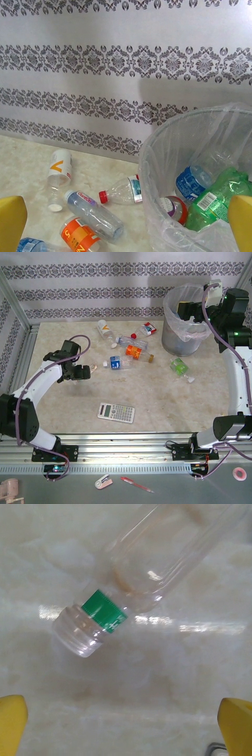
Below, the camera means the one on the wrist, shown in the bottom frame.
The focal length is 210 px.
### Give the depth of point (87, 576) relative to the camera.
190 mm.

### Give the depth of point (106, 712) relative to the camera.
206 mm.

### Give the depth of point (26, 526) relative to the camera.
181 mm.

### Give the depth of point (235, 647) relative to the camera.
207 mm.

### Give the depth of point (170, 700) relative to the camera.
209 mm.

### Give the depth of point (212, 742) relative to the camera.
218 mm.

